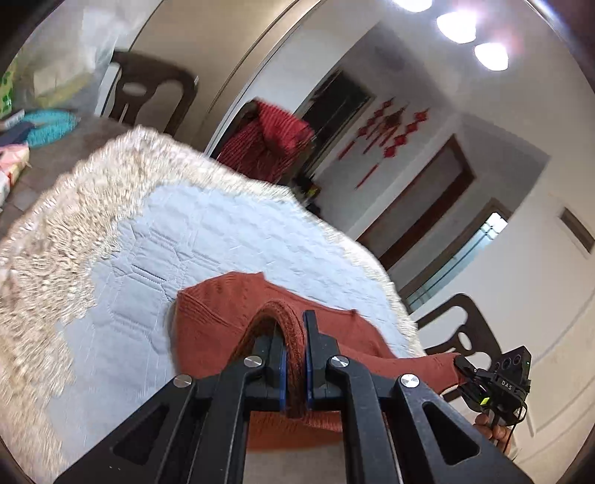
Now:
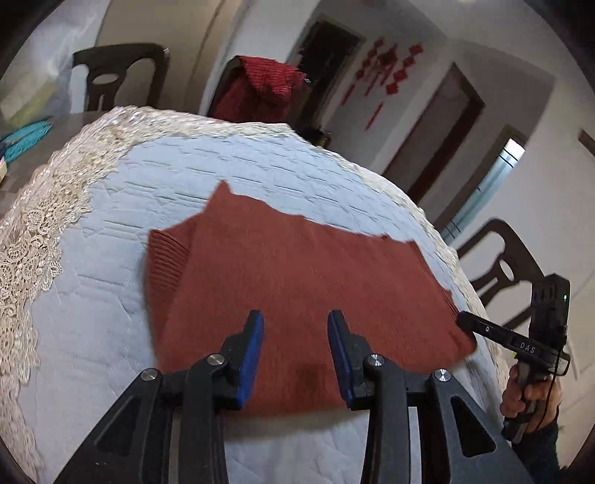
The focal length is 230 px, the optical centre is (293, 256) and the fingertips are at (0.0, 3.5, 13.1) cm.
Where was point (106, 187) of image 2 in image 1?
[133, 229]
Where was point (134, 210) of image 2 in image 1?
[158, 260]
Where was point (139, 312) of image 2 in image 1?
[166, 353]
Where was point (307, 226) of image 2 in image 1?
[292, 299]
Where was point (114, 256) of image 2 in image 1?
[143, 301]
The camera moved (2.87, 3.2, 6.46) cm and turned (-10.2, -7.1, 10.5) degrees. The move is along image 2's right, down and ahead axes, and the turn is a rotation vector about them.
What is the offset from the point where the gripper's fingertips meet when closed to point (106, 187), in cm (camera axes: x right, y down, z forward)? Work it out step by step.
Match in image 1: (133, 229)
Lens distortion: too large to triangulate
Depth: about 17.6 cm
Right of the camera: about -19.9 cm
Down from the camera: about -7.3 cm
Offset = (right, down, depth) - fingertips = (-19.9, -7.3, 17.6) - (0.0, 3.5, 13.1) = (-19.9, -10.8, 4.5) cm
Between the fingers? no
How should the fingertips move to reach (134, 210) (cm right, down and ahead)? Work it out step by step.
Match in image 1: (158, 260)
Lens distortion: too large to triangulate
Depth: about 17.7 cm
Right of the camera: about -15.2 cm
Down from the camera: about -4.4 cm
Offset = (right, down, depth) - fingertips = (-15.2, -4.4, 17.7) - (0.0, 3.5, 13.1) = (-15.2, -7.9, 4.6) cm
Between the fingers? no
